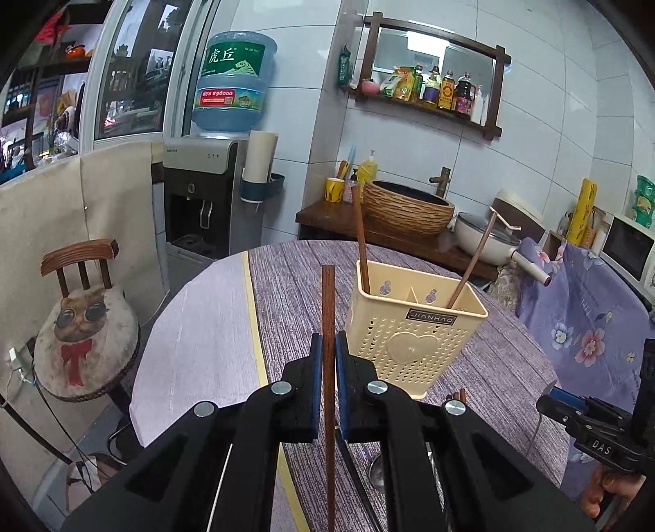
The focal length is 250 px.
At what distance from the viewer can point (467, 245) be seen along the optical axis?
32.30 inches

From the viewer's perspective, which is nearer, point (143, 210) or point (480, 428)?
point (480, 428)

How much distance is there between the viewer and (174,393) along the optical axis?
0.766ft

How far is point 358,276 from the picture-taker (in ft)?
0.785

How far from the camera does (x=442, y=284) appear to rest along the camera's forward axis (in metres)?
0.280

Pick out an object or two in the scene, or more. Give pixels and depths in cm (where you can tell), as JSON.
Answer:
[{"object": "cream perforated utensil basket", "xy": [413, 332], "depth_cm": 23.3}, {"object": "wooden chair", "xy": [82, 310]}, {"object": "flowered cloth", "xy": [593, 318]}, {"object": "brown chopstick", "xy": [328, 310]}, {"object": "woven basin", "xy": [409, 205], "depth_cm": 80.7}]

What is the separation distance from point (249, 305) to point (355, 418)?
362 millimetres

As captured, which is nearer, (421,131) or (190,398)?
(190,398)

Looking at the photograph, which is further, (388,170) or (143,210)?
(388,170)

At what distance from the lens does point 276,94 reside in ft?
2.506

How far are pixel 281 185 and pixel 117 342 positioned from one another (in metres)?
0.729

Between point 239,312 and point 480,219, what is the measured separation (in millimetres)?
953

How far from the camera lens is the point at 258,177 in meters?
0.726

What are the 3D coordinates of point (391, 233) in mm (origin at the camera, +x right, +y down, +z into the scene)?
(224, -147, 871)

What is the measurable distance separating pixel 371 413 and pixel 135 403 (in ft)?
0.973

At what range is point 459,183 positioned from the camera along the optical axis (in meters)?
1.081

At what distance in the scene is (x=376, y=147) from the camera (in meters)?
1.122

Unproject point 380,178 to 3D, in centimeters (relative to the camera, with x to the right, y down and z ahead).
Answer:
(26.5, -48.6, 118.4)
